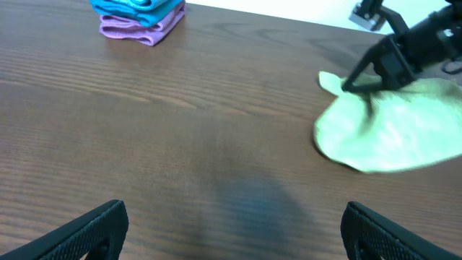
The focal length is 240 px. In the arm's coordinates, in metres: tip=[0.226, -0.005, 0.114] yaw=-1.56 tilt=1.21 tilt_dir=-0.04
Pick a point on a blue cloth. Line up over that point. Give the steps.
Blue cloth: at (143, 16)
Where the gripper would land: below the image
Offset right in the image ≈ -0.134 m
Offset up in the image ≈ 0.344 m
Image right, in the arm's axes = (cos(yaw), sin(yaw)) = (cos(-1.56), sin(-1.56)) = (0.011, -1.000)
Image up, in the arm's axes = (-sin(yaw), cos(yaw)) = (1.000, 0.011)
Move = offset right × image right + offset up × image up = -0.134 × (0.011, -1.000) + 0.344 × (1.000, 0.011) = (0.343, 0.138) m
Goal = tip + move = (0.226, -0.005) + (0.343, 0.138) = (0.569, 0.133) m
Distance to move = √(0.343² + 0.138²) = 0.370 m
Already lined up (within 0.02 m)? 0.370 ≥ 0.02, so no
